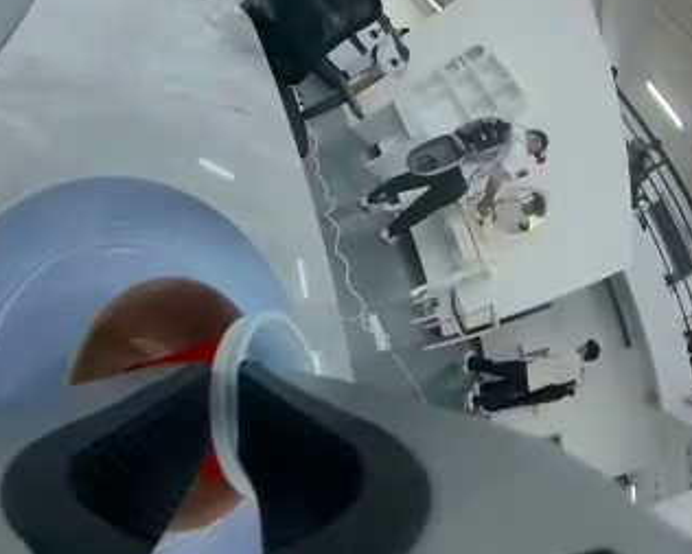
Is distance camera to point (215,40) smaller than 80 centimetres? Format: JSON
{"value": true}

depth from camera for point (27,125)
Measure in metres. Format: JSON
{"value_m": 0.127}

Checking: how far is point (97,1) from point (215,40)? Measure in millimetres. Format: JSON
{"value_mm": 198}

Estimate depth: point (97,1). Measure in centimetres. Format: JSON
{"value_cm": 18.9}

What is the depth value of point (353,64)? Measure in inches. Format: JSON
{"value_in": 149.3}

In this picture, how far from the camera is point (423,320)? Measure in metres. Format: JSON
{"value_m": 3.137}

